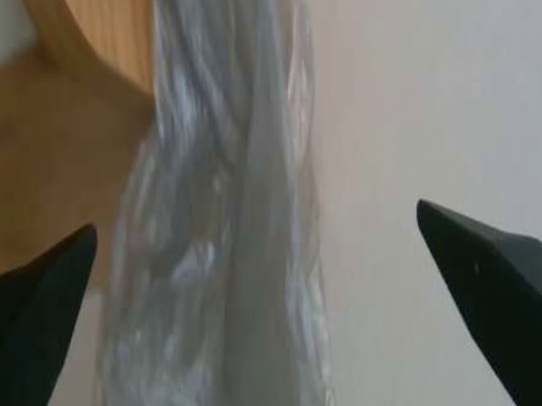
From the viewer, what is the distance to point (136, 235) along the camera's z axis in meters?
0.14

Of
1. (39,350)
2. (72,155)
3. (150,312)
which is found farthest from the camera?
(72,155)

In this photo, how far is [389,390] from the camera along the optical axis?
15.07 inches

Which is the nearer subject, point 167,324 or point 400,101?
point 167,324

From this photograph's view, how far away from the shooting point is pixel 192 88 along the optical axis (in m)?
0.14

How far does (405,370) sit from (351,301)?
0.07 metres

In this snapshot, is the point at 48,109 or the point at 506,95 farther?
the point at 506,95

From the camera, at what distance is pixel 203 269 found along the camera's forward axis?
0.456 ft

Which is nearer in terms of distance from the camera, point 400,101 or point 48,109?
point 48,109

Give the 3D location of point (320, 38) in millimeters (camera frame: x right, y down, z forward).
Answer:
(53, -135, 440)

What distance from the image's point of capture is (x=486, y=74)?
0.38m

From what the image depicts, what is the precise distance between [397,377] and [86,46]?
351 millimetres

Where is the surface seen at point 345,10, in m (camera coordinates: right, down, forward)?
(0.079, -0.156, 0.434)

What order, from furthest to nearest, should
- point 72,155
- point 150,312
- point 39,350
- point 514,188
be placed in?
1. point 514,188
2. point 72,155
3. point 150,312
4. point 39,350

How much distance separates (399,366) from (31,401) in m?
0.35

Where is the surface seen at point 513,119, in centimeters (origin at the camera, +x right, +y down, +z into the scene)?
(21.3, -5.6, 37.3)

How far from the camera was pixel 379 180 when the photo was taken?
40.5cm

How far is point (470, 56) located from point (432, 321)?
0.19 m

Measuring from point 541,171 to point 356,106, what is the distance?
0.16 m

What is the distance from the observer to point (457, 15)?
1.302 ft

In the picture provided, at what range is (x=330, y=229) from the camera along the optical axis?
16.32 inches

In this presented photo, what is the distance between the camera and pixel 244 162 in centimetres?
14.0
